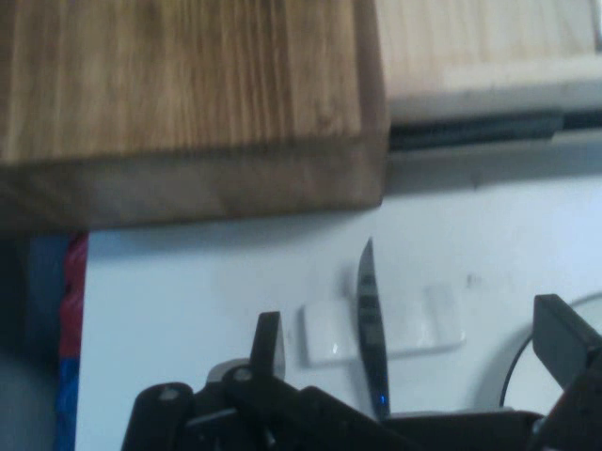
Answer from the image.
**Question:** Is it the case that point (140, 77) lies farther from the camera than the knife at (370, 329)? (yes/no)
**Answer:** No.

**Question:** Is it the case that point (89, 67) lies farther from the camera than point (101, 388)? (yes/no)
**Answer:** No.

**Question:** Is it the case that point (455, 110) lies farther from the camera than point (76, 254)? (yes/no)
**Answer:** No.

